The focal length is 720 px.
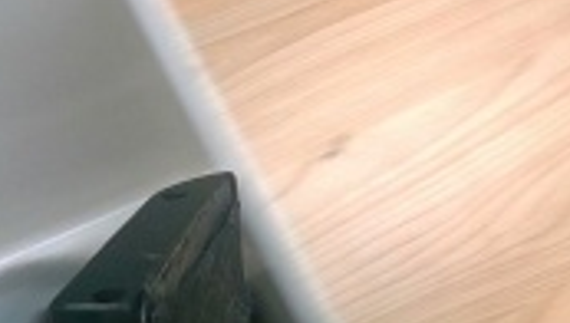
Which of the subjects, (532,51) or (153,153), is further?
(532,51)

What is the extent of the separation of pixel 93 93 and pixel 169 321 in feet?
0.529

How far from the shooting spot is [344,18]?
333mm

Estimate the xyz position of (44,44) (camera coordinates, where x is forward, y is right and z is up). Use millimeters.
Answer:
(205, -61, 30)

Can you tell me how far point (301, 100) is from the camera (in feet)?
1.028

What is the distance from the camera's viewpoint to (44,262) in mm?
277

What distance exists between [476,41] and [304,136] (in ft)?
0.302

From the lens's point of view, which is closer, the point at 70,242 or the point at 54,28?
the point at 54,28

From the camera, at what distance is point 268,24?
13.14 inches

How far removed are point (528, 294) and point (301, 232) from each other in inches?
3.65

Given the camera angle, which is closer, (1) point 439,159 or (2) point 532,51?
(1) point 439,159

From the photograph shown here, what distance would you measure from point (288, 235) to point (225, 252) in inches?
7.32

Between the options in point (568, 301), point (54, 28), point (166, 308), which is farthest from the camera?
point (568, 301)

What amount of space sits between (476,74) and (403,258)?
0.311 feet

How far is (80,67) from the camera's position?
0.715 feet

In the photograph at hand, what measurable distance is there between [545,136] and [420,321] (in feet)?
0.330

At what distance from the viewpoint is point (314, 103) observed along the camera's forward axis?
313 millimetres

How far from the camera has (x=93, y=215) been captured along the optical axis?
0.281m

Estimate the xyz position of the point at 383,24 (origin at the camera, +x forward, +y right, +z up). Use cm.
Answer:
(33.1, 4.6, 6.2)

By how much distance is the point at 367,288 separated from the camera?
10.68 inches

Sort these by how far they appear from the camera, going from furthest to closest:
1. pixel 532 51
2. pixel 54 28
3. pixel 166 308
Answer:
pixel 532 51 > pixel 54 28 > pixel 166 308

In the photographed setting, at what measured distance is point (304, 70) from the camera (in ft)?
1.053

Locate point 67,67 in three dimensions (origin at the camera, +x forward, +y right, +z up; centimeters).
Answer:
(21.5, -5.9, 2.5)
